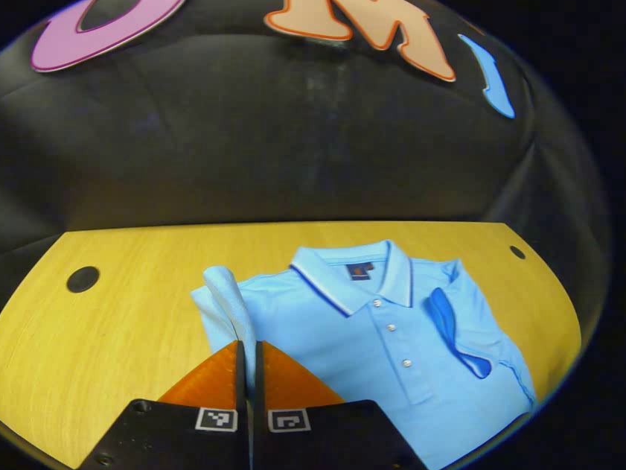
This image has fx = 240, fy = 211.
The distance between the camera and the spot at pixel column 143, row 287 comes out to 20.1 centimeters.
In camera coordinates, the spot at pixel column 173, row 392 has a depth of 6.3 centimeters.
The z-distance from the camera to the spot at pixel column 131, row 258 is 23.4 centimeters.
In the real scene, the spot at pixel column 143, row 287 and the spot at pixel column 429, row 376 are separated by 31.3 centimeters, point to point.
